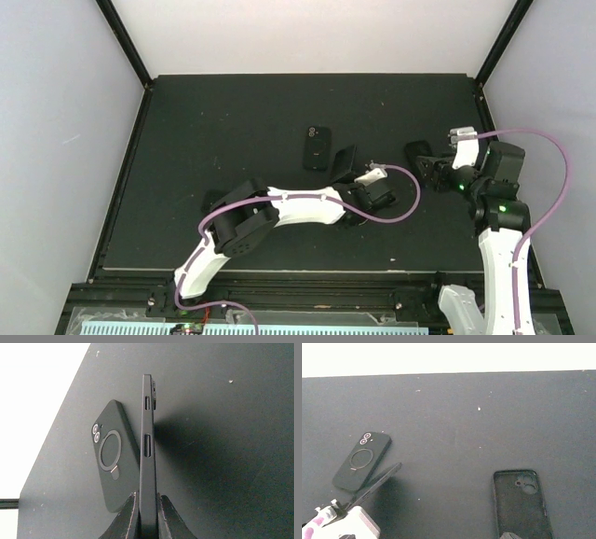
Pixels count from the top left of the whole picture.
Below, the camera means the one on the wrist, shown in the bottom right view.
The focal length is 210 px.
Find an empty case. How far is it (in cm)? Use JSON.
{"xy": [522, 508], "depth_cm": 32.4}
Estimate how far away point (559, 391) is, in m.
0.445
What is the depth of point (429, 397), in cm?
52.9
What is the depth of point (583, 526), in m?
0.295
